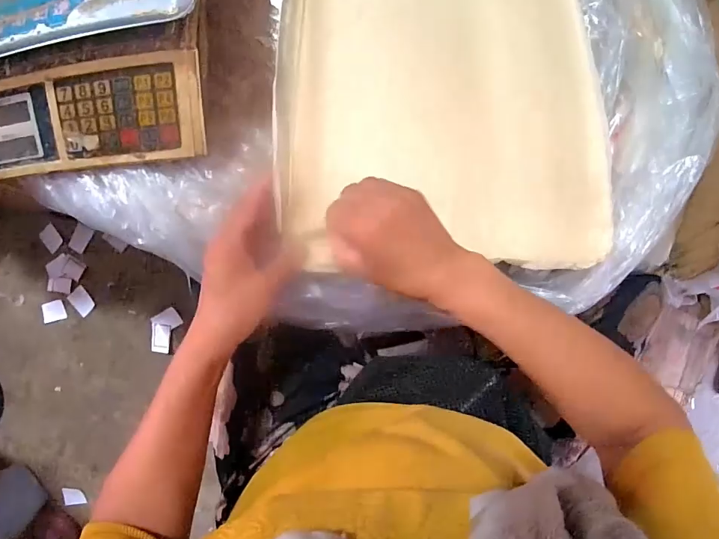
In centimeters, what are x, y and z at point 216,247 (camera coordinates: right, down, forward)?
(-11.1, -1.8, 34.7)

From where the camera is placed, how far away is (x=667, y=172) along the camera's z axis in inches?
17.00

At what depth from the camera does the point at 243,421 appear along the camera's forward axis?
437mm

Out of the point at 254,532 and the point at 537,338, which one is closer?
the point at 254,532

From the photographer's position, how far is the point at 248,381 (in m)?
0.443

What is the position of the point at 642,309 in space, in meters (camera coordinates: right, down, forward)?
(0.354, 0.045, 0.493)

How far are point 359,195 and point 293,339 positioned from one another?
178 mm

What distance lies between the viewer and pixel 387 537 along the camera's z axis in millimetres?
239

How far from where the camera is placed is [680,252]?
0.472 m

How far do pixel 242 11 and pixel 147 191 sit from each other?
0.209 meters

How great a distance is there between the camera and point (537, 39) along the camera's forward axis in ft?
1.448

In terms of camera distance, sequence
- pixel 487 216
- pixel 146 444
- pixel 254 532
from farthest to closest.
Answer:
1. pixel 487 216
2. pixel 146 444
3. pixel 254 532

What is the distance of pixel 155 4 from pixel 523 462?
467mm

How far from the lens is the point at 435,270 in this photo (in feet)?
1.089

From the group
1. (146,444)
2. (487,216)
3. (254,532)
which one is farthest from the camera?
(487,216)

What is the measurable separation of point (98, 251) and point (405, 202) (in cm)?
68.7

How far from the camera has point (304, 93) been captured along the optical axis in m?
0.401

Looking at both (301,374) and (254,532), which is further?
(301,374)

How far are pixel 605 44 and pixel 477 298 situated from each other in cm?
38.6

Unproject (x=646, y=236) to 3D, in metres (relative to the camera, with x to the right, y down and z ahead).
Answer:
(0.312, -0.038, 0.428)

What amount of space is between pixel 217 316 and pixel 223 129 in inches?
6.83

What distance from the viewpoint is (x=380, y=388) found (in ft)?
1.468
